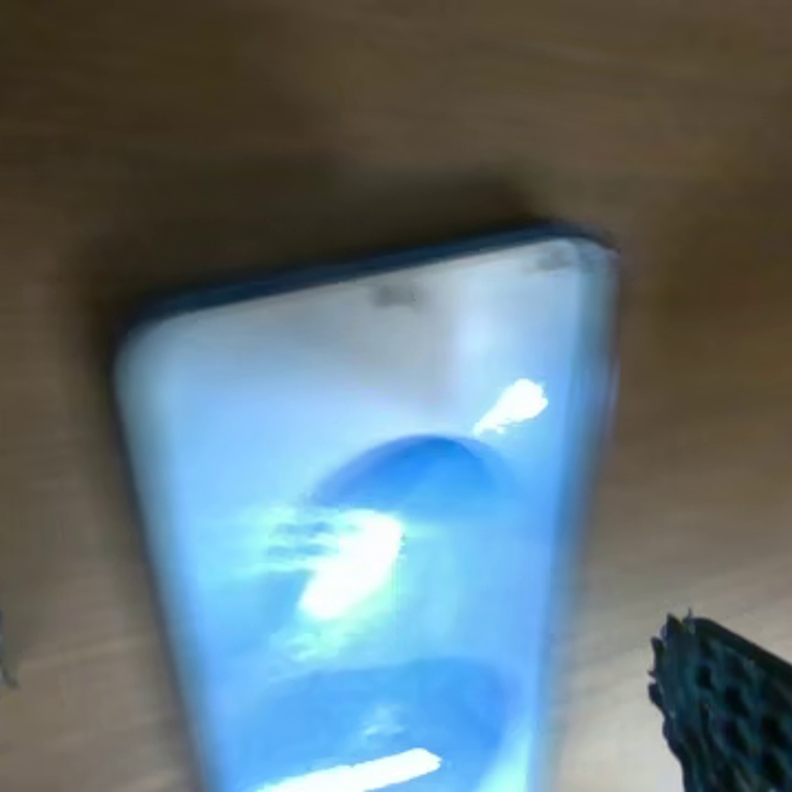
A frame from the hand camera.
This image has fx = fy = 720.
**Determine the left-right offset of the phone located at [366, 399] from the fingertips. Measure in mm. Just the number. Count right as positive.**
5

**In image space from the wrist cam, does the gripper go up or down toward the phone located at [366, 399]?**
up

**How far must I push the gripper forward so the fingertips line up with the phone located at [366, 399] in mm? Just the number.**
32

